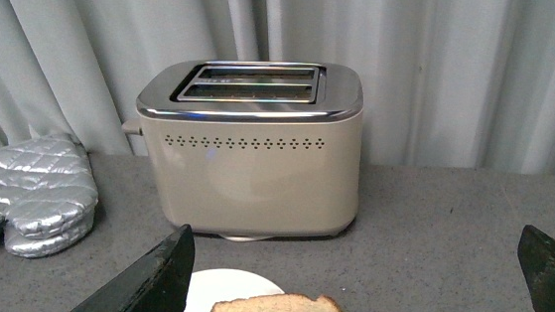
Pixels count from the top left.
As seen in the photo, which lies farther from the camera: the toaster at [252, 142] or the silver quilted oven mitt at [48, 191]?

The silver quilted oven mitt.

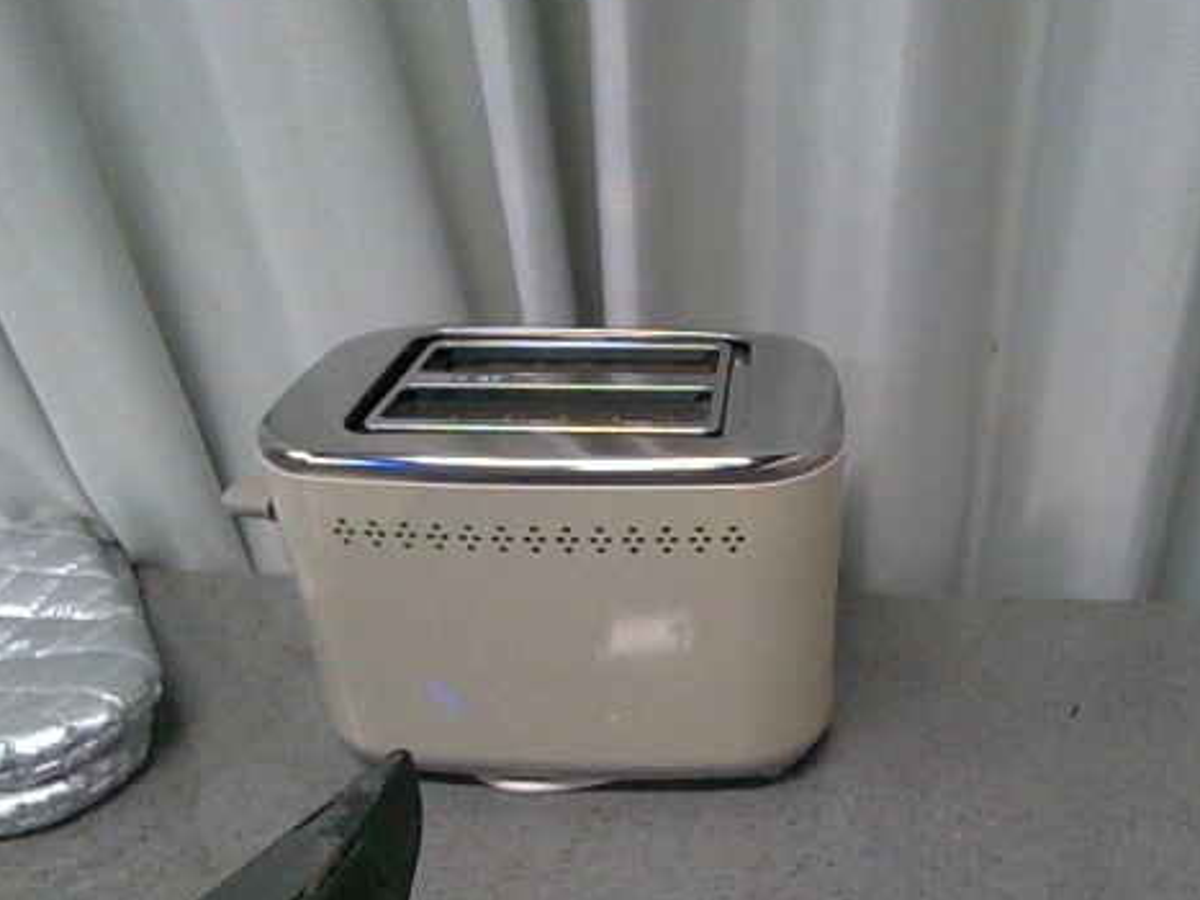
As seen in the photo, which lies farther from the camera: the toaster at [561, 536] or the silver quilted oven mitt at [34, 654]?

The silver quilted oven mitt.

